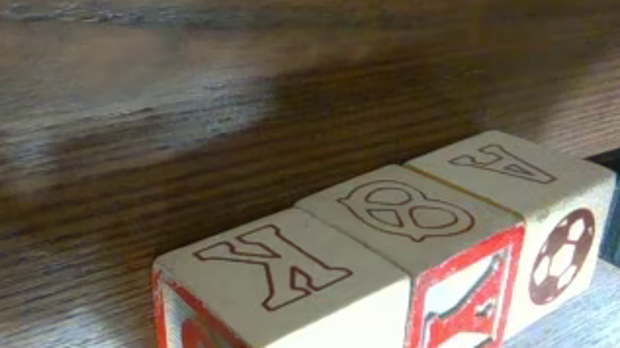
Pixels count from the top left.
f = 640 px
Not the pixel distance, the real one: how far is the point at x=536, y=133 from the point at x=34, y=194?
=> 13.2 cm
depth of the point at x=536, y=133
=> 17.5 cm
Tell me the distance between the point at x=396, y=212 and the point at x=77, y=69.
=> 6.3 cm
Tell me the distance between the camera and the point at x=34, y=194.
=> 8.6 cm
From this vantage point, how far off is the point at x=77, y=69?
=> 8.5 cm
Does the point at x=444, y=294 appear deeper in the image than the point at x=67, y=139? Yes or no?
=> Yes
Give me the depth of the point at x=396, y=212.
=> 12.0 cm
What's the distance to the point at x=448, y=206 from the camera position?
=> 12.2 cm
